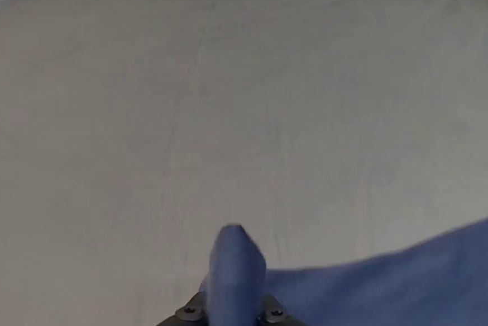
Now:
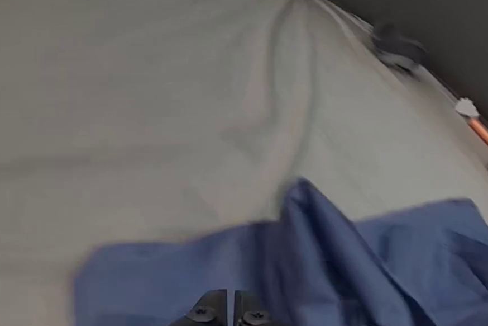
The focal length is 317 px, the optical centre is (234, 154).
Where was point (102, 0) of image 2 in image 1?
[359, 14]
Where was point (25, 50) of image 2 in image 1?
[332, 87]
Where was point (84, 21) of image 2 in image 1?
[369, 42]
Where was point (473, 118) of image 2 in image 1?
out of view
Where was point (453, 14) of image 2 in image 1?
out of view
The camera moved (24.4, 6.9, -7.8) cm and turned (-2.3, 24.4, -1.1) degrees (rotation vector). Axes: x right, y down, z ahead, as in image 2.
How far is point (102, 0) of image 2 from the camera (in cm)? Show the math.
Match in image 1: (359, 14)
Lens distortion: too large to triangulate
Estimated depth: about 51.0 cm
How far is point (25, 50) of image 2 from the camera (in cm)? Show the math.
Match in image 1: (332, 87)
Lens distortion: too large to triangulate
Estimated depth: about 34.5 cm
